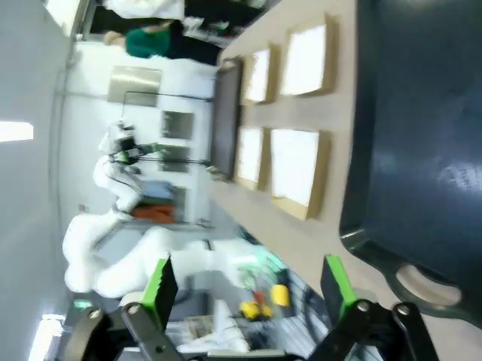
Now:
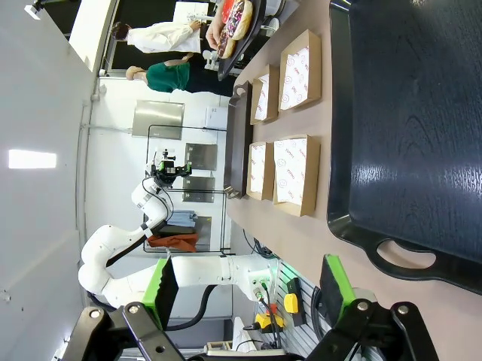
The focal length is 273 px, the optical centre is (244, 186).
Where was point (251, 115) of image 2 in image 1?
[242, 93]
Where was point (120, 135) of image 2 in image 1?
[96, 102]
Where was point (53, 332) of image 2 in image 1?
[30, 309]
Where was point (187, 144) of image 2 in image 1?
[164, 112]
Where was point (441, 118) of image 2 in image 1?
out of view
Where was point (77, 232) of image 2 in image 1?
[51, 202]
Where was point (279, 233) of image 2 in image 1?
[272, 227]
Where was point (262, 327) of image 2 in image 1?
[249, 316]
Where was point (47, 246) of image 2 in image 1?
[21, 221]
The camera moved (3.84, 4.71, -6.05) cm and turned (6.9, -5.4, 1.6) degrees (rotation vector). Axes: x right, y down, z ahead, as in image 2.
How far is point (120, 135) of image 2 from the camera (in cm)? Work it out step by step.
Match in image 1: (96, 102)
Lens distortion: too large to triangulate
Depth: about 391.0 cm
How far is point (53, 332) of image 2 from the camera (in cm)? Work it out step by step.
Match in image 1: (30, 309)
Lens distortion: too large to triangulate
Depth: about 231.0 cm
